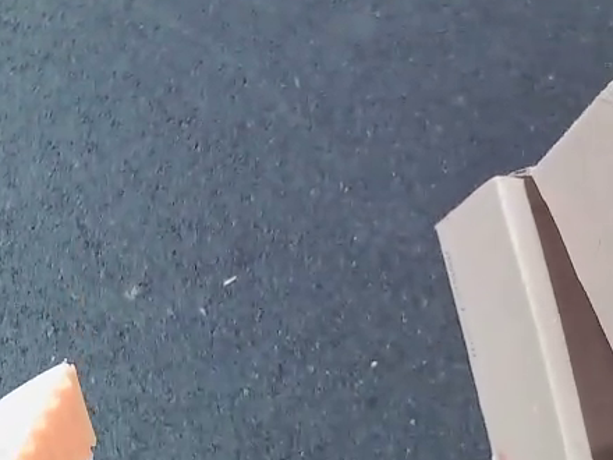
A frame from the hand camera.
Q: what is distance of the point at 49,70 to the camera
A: 252 millimetres.
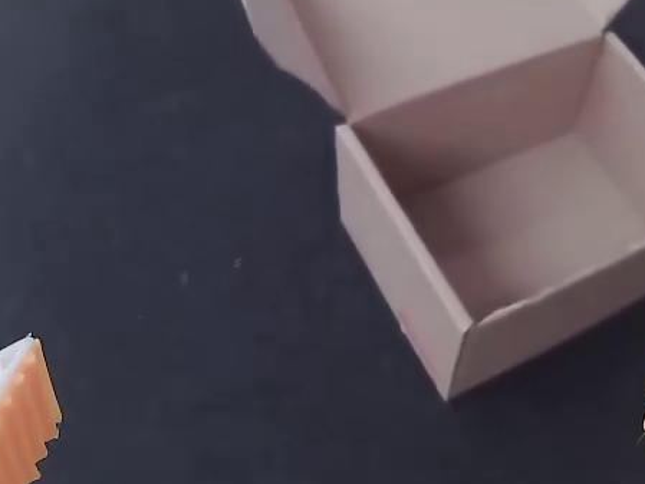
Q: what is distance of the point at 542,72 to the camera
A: 427 millimetres.
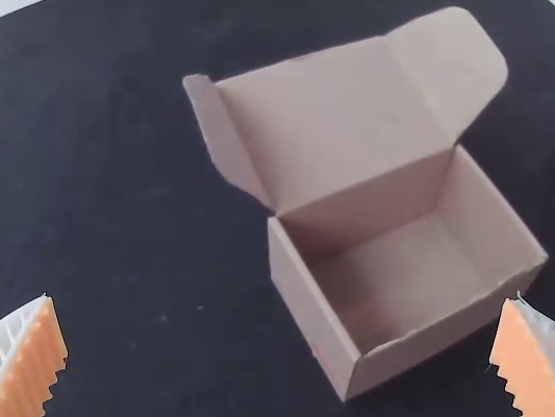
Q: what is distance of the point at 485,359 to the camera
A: 438 millimetres.
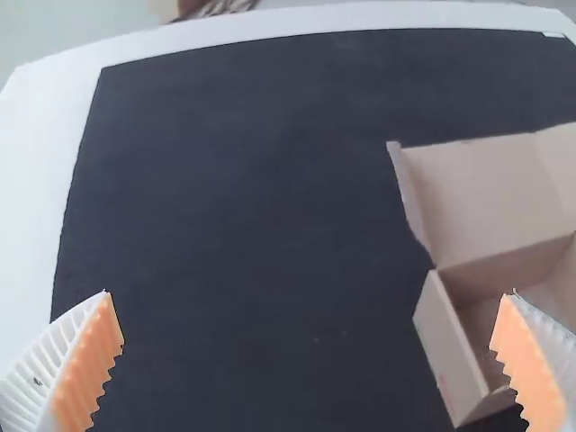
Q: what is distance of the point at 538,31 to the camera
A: 955 millimetres.
